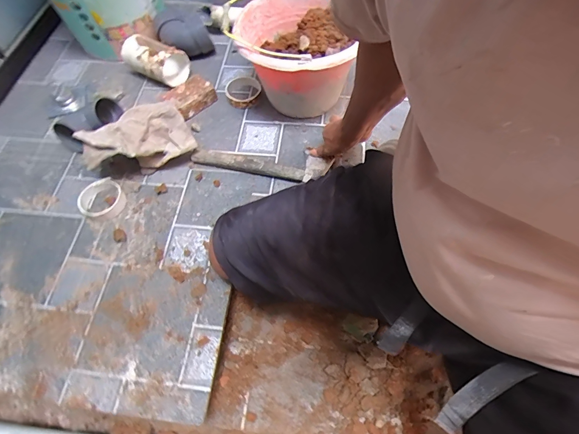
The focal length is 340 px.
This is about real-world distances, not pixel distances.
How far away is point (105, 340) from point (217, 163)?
1.372 ft

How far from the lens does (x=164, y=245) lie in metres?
0.708

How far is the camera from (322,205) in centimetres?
49.0

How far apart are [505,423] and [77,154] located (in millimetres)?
954

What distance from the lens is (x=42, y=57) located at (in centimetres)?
99.6

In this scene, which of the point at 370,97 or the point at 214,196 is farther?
the point at 214,196

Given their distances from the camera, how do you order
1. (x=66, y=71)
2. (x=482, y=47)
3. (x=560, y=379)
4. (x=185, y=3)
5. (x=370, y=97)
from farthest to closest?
(x=185, y=3) → (x=66, y=71) → (x=370, y=97) → (x=560, y=379) → (x=482, y=47)

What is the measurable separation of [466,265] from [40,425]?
883 millimetres

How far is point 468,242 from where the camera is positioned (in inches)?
10.14

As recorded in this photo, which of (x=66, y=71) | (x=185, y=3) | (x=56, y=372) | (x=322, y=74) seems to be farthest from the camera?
(x=185, y=3)

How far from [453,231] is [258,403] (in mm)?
535

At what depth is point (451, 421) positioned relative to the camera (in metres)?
0.379

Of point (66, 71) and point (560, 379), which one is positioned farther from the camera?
point (66, 71)

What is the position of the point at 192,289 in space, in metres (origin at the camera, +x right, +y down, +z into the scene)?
(-0.186, 0.140, 0.662)

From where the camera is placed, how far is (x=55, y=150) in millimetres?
845

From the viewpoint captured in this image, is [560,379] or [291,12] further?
[291,12]

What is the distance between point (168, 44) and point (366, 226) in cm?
80.0

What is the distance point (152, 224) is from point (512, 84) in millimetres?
692

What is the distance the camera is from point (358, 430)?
23.33 inches

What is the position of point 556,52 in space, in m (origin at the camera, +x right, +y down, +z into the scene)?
(0.123, -0.076, 0.156)

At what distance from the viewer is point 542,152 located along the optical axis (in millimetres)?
183

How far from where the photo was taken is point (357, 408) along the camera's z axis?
0.609 metres

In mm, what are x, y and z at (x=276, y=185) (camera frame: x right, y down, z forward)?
(-29, -71, 758)
